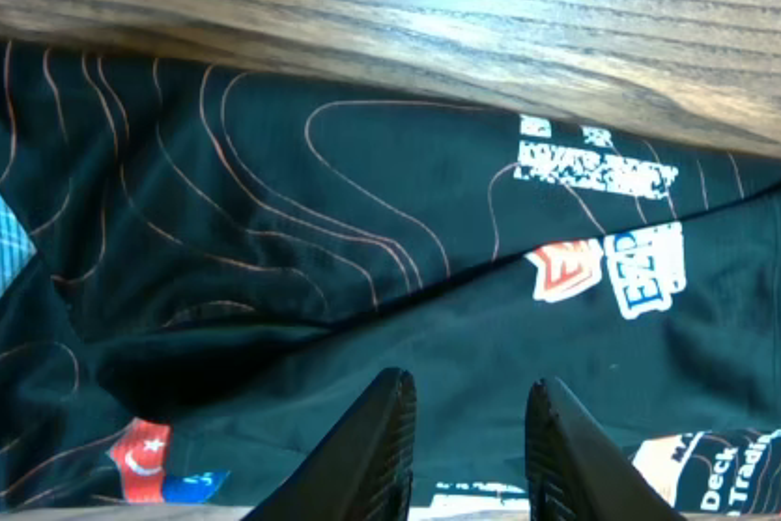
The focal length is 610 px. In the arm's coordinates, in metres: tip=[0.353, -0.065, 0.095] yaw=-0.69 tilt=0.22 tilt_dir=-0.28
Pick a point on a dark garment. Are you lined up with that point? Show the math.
Dark garment: pixel (299, 232)
Spot straight below the gripper: (411, 197)
Gap right in the picture ≈ -0.032 m
Gap up in the picture ≈ -0.010 m
Picture right, in the arm's axes = (cos(yaw), sin(yaw)) = (cos(-0.69), sin(-0.69)) = (0.771, -0.637)
Picture up, in the arm's axes = (-sin(yaw), cos(yaw)) = (0.637, 0.771)
Move = gap right × picture right + gap up × picture up = -0.032 × (0.771, -0.637) + (-0.010) × (0.637, 0.771) = (-0.031, 0.013) m
Goal = tip + move = (0.353, -0.065) + (-0.031, 0.013) = (0.322, -0.052) m
Distance to move = √((-0.031)² + 0.013²) = 0.034 m
Lined up (within 0.02 m)? 0.034 ≥ 0.02, so no
